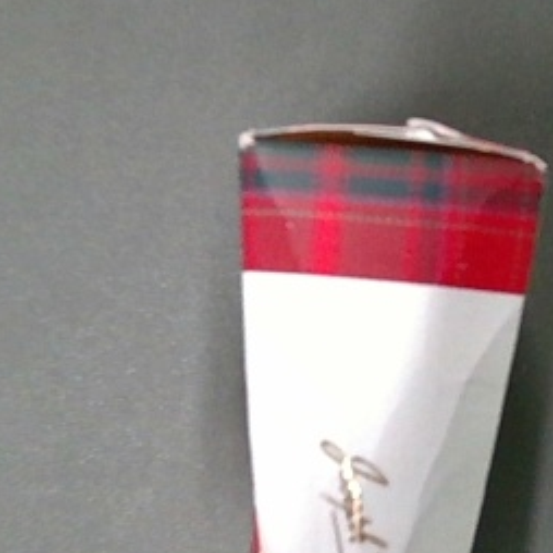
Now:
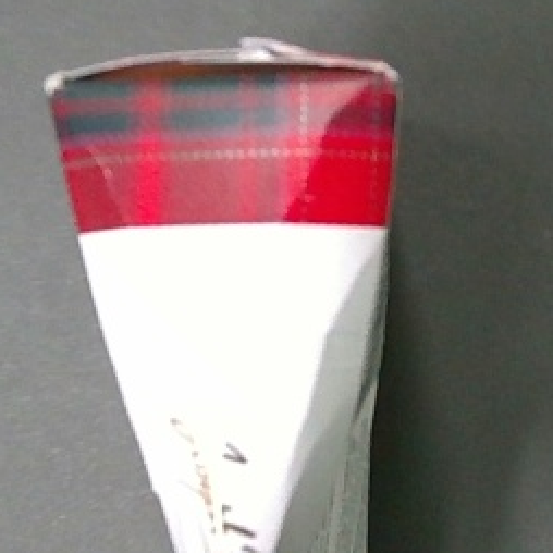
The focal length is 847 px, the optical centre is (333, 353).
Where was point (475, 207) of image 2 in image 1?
hidden
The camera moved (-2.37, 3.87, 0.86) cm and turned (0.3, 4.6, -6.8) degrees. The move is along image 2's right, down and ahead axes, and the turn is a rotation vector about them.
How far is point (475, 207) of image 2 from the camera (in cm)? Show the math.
In image 1: hidden, so can't triangulate
Estimated depth ≈ 20.9 cm
